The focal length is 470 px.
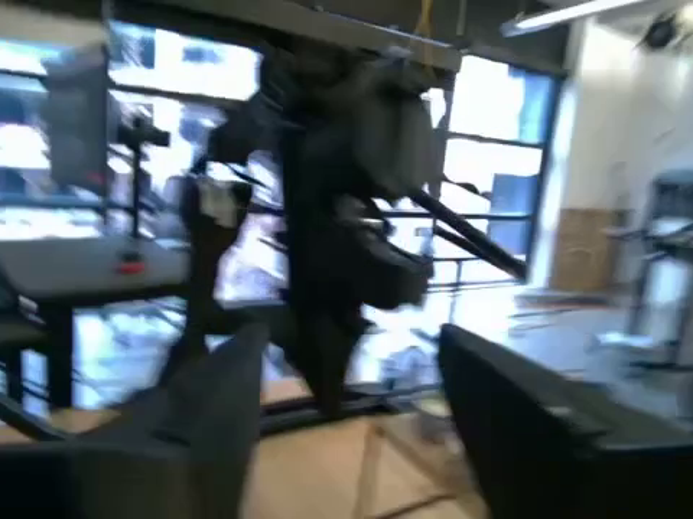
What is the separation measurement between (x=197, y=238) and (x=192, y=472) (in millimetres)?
487

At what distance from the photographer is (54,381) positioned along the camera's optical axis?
941 mm

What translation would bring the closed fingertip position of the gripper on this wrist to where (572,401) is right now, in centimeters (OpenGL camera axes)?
(3.0, -0.2, 4.0)

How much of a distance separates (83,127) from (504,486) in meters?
1.272

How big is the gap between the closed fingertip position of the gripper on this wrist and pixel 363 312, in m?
0.225

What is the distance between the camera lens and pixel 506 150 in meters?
4.556

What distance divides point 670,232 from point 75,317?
152.76 inches

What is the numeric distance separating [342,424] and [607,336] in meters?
3.623

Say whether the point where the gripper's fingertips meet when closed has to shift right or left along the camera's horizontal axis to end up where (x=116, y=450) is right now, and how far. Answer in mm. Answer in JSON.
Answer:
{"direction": "left", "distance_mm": 24}

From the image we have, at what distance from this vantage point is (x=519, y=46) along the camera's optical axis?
4.276 meters

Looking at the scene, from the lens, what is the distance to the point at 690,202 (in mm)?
3585

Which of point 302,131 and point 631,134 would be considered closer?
point 302,131

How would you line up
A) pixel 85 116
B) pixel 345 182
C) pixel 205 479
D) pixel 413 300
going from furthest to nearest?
1. pixel 85 116
2. pixel 413 300
3. pixel 345 182
4. pixel 205 479

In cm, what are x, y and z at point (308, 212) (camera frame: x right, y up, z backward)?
(-2.6, 3.1, -31.0)

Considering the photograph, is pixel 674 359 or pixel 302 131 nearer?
pixel 302 131

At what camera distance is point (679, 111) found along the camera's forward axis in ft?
14.555

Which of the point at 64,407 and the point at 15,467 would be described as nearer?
the point at 15,467

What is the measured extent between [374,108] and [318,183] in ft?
0.183

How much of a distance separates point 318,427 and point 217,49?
9.728 ft

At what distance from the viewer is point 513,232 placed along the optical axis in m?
4.735

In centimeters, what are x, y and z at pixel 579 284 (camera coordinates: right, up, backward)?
(230.7, -25.1, -481.3)

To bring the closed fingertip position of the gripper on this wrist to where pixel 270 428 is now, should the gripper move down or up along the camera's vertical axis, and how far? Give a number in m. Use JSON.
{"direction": "down", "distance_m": 0.267}

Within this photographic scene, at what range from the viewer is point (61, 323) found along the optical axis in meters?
0.943

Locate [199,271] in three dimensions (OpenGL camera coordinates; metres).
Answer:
(-0.173, -0.014, -0.542)

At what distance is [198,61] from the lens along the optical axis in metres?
3.059

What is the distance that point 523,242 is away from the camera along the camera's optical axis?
476.9cm

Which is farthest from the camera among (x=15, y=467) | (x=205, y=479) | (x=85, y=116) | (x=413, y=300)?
(x=85, y=116)
